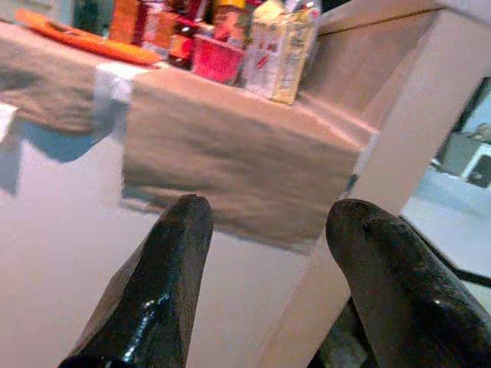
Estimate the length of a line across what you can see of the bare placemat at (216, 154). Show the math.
Physical size ≈ 31.0 cm
Endpoints: (127, 127), (340, 193)
Apparent size = sqrt((340 - 127)^2 + (193 - 127)^2) = 223 px
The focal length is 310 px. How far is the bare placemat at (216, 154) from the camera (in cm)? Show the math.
Distance = focal length * physical size / apparent size = 310 * 31.0 / 223 = 43.1 cm
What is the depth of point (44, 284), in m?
0.53
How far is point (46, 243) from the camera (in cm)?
49.7
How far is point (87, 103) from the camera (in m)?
0.39
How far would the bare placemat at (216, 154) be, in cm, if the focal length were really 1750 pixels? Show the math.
Distance = focal length * physical size / apparent size = 1750 * 31.0 / 223 = 243.3 cm
